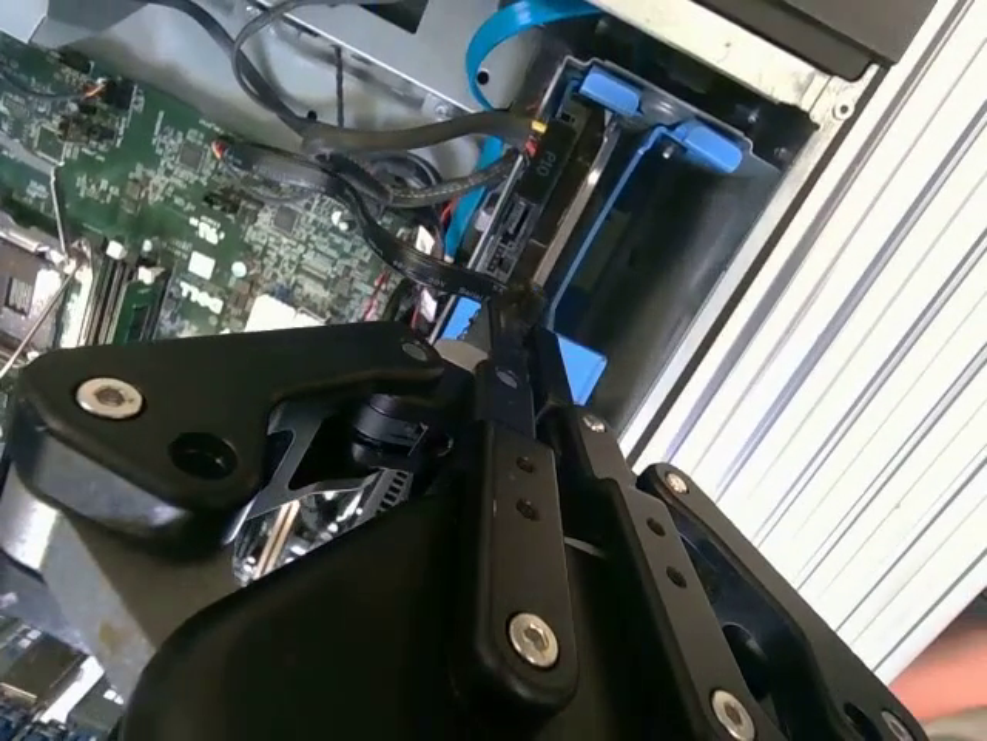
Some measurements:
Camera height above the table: 35.4 cm
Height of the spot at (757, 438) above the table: 0.0 cm
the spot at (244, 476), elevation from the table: 29.5 cm
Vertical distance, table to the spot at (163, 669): 31.7 cm
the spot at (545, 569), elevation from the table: 29.0 cm
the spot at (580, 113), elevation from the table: 16.6 cm
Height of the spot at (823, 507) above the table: 0.0 cm
